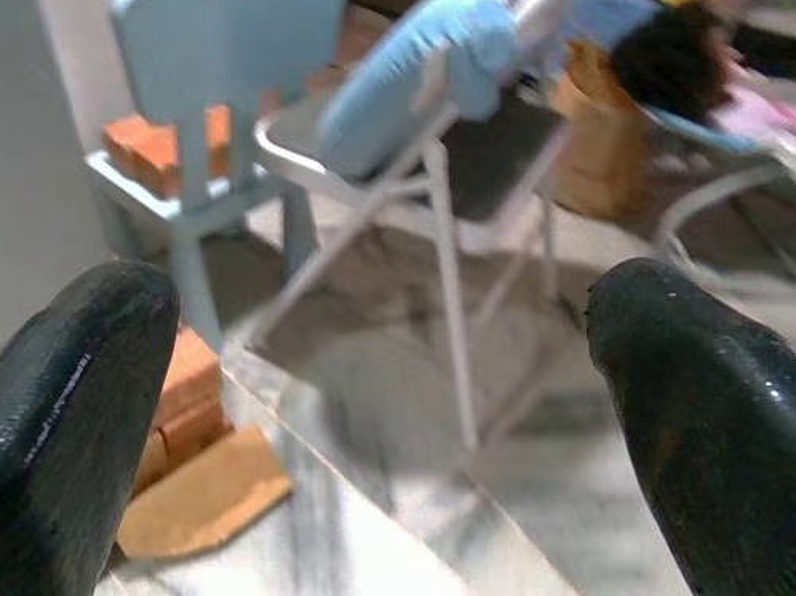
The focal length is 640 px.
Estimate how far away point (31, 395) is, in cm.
6.2
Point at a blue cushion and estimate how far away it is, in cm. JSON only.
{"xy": [464, 16], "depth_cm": 61.9}
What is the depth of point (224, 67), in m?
0.872
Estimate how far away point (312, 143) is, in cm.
90.1
